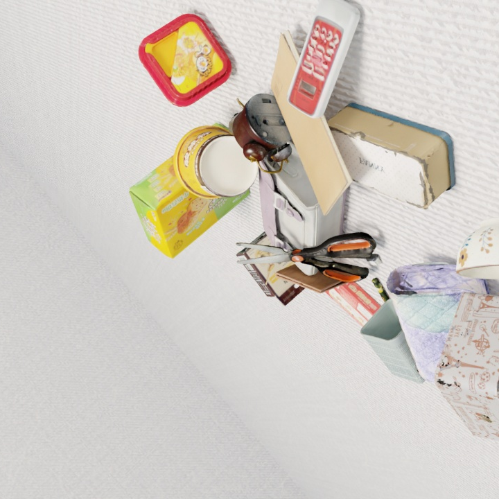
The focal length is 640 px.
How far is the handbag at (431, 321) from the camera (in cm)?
91.0
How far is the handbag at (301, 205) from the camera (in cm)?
103.5
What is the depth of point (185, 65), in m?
0.938
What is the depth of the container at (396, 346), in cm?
105.8
